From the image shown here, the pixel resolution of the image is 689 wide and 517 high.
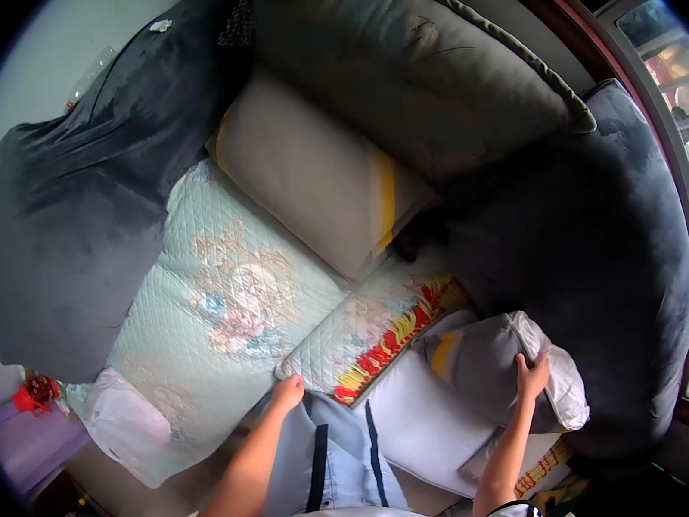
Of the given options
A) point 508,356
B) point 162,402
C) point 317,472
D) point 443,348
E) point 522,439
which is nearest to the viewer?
point 522,439

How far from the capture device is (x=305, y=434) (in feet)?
1.82

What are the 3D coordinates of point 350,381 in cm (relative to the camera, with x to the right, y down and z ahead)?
(1.5, 35.8, 71.8)

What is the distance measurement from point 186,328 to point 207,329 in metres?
0.08

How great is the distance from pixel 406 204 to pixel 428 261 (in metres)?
0.19

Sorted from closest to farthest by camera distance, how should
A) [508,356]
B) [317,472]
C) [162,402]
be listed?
[317,472] < [508,356] < [162,402]

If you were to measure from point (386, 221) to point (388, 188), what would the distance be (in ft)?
0.27

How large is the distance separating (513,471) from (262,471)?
1.407 ft

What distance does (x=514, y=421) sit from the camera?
14.62 inches

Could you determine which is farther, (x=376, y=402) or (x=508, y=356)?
(x=376, y=402)

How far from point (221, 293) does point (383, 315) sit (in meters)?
0.48

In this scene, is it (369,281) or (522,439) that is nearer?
(522,439)

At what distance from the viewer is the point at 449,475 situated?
724 millimetres

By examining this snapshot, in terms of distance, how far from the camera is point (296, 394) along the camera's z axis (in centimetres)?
52.6

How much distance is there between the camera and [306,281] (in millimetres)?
729

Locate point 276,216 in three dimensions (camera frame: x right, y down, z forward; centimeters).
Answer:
(-17.9, -11.2, 68.0)

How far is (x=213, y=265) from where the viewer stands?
2.314ft

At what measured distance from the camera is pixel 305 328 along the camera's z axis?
75.1cm

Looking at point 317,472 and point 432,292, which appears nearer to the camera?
point 317,472

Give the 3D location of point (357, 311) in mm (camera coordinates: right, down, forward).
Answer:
(37, 149, 739)

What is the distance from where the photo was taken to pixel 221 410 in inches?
28.68

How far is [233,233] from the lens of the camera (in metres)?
0.72

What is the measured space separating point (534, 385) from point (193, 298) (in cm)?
92.5
